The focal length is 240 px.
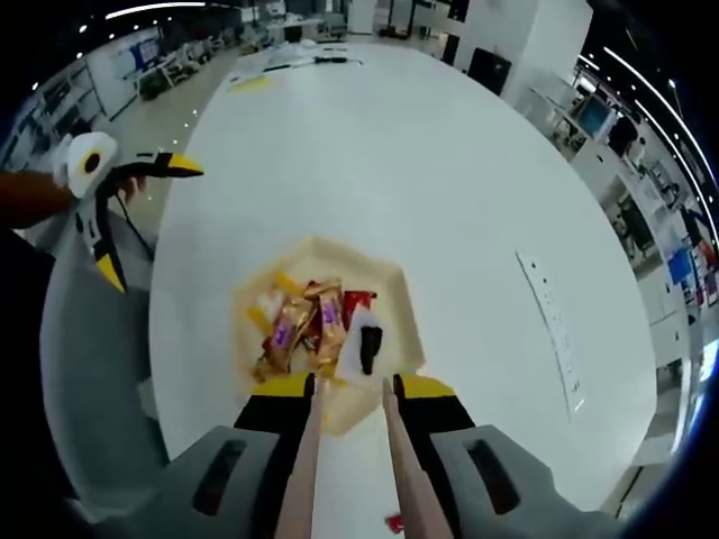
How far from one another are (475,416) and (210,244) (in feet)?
1.403

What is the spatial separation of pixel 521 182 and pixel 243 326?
2.000 feet

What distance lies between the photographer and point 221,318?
25.9cm

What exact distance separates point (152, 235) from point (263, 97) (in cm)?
52.1

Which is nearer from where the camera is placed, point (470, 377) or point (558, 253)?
point (470, 377)

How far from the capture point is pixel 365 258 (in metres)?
0.275

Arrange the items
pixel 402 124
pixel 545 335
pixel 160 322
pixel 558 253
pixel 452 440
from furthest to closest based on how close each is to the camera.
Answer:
1. pixel 402 124
2. pixel 558 253
3. pixel 545 335
4. pixel 160 322
5. pixel 452 440

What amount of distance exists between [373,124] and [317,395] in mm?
540

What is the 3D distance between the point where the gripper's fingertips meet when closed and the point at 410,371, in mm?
117

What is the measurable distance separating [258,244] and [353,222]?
0.135 m

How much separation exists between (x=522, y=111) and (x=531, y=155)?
7.397 feet

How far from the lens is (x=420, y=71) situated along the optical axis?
74.9cm

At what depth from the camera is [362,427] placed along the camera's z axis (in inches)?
8.61

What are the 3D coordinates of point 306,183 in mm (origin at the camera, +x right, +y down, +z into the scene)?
(-81, -143, 363)

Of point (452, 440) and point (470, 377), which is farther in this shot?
point (470, 377)

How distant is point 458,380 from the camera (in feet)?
0.806

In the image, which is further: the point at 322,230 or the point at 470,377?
the point at 322,230

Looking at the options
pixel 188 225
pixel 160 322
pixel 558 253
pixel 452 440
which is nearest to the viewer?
pixel 452 440

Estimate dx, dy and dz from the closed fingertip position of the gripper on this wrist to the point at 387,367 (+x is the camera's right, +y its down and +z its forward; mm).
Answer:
(22, 49, 116)

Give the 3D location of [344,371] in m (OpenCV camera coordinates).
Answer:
(-0.011, 0.097, 0.219)

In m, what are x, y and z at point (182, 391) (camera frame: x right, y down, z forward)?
(-0.217, 0.150, 0.211)

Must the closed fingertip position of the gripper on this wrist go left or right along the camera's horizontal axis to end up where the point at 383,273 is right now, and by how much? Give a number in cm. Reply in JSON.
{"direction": "right", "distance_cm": 2.1}

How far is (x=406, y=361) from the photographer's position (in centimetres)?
24.1

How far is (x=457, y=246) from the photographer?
1.078ft

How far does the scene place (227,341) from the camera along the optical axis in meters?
0.248

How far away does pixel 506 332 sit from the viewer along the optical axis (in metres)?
0.274

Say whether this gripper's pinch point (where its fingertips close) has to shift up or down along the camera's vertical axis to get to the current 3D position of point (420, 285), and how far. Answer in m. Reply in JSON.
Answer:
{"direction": "up", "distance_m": 0.037}
